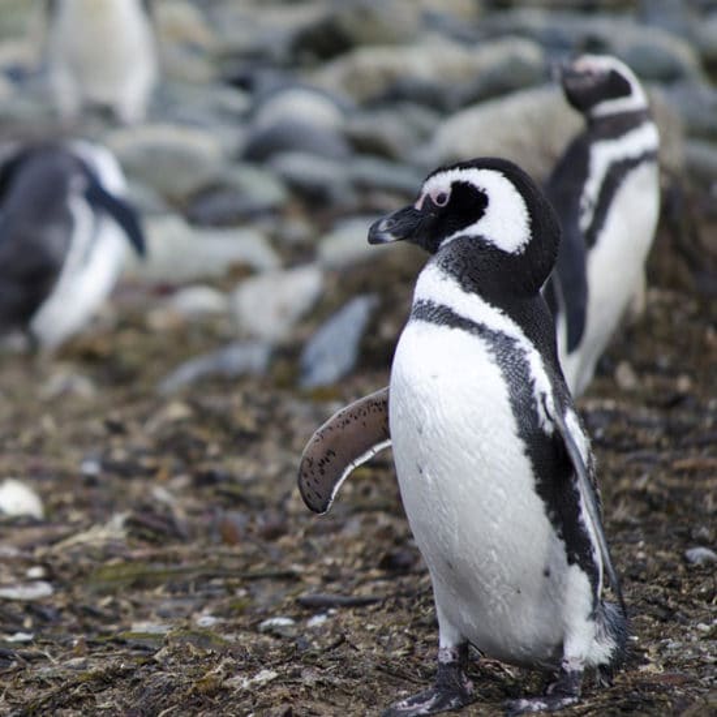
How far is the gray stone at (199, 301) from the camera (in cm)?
1625.0
